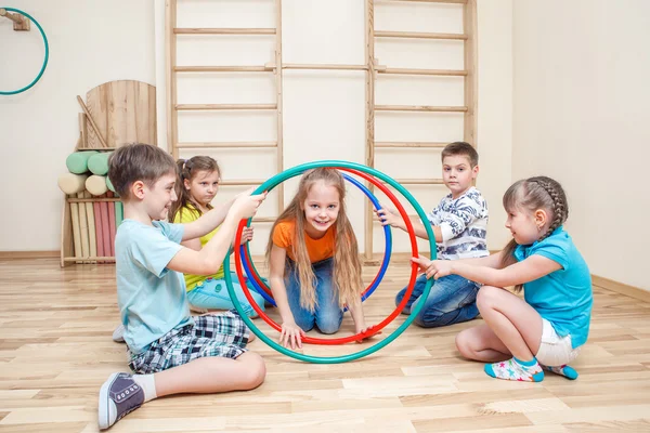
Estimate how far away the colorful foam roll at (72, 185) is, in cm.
363.1
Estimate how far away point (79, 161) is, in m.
3.672
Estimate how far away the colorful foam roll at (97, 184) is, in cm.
364.3
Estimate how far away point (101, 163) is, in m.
3.643
